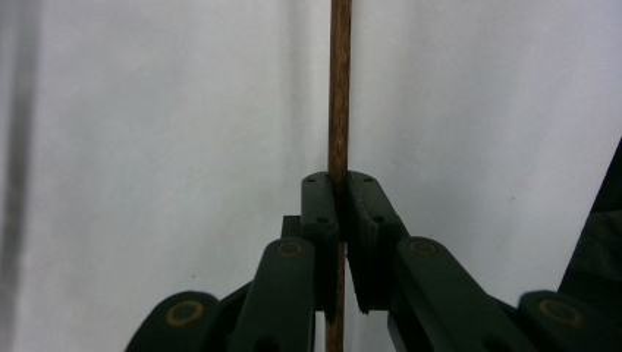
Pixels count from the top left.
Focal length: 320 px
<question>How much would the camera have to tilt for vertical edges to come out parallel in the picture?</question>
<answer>80 degrees</answer>
